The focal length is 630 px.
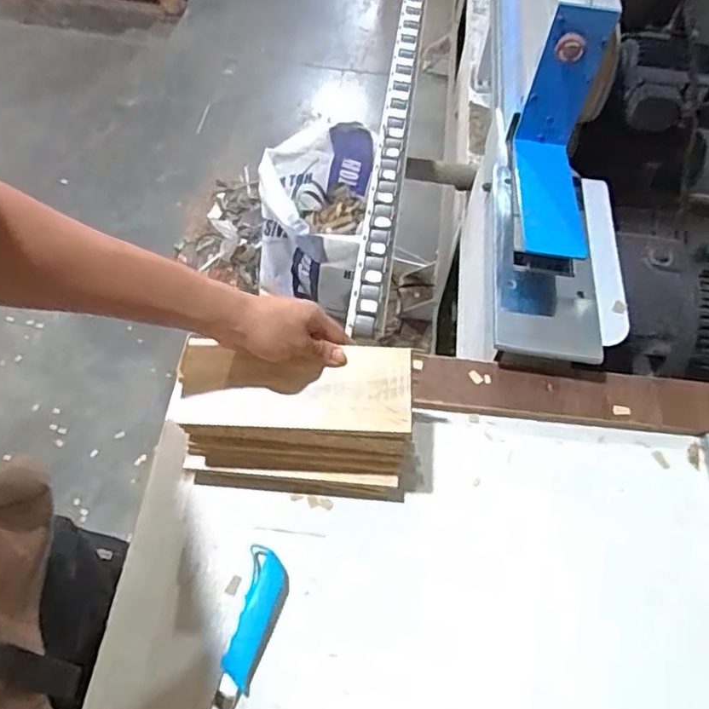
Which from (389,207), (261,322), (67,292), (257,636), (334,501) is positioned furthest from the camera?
(389,207)

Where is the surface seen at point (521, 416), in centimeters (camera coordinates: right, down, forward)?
(20.9, 7.4, 79.2)

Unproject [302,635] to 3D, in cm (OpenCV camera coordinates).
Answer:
(-5.2, 28.1, 66.5)

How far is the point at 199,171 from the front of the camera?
214.6 cm

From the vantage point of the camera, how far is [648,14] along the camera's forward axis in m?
0.972

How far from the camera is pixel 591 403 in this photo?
2.599 feet

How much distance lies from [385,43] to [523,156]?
6.501 feet

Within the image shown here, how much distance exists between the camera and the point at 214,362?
654 millimetres

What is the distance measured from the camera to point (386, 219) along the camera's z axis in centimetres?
86.8

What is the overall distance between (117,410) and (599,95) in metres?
1.355

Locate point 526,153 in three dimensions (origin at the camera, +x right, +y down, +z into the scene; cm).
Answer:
(26.3, -30.9, 93.5)

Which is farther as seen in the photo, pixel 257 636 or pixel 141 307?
pixel 257 636

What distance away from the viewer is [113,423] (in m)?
1.654

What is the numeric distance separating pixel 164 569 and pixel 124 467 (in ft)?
3.249

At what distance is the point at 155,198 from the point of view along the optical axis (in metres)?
2.129

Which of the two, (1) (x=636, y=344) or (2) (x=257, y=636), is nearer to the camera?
(2) (x=257, y=636)

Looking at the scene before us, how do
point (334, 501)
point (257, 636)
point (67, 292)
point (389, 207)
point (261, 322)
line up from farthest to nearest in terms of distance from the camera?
1. point (389, 207)
2. point (334, 501)
3. point (257, 636)
4. point (261, 322)
5. point (67, 292)

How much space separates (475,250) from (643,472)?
0.889 meters

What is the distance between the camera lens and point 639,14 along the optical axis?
0.970 metres

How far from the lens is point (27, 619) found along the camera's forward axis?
54.0 cm

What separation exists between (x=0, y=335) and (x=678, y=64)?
67.29 inches

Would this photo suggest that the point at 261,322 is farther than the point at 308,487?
No

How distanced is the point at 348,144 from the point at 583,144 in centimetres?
56.7
